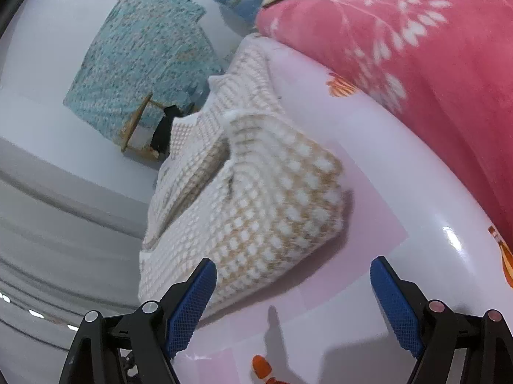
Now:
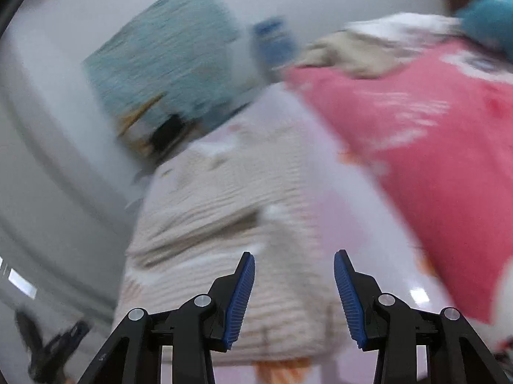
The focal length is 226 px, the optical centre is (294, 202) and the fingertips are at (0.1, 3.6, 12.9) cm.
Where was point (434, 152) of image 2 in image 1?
[473, 41]
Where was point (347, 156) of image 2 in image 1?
[340, 85]
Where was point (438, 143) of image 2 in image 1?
[472, 28]
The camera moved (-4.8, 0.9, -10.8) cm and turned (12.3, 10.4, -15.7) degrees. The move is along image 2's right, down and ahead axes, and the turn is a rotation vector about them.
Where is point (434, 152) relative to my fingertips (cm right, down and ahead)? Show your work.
Same point in image 1: (473, 41)
Lens distortion: too large to triangulate
Depth ≈ 22.4 cm
Right of the camera ≈ 16.5 cm
Down from the camera ≈ -5.9 cm
From the fingertips = (right, down, depth) − fingertips = (16.5, -5.9, 22.4) − (0.1, 3.6, 12.9) = (16.4, -9.5, 9.5) cm
Between the fingers? no
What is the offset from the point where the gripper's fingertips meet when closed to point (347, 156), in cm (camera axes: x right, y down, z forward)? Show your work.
Same point in image 1: (340, 85)
Lens distortion: too large to triangulate
Depth ≈ 32.1 cm
Right of the camera ≈ 7.7 cm
Down from the camera ≈ -6.8 cm
From the fingertips = (right, down, depth) − fingertips = (7.7, -6.8, 32.1) − (0.1, 3.6, 12.9) = (7.6, -10.4, 19.2) cm
Between the fingers? no
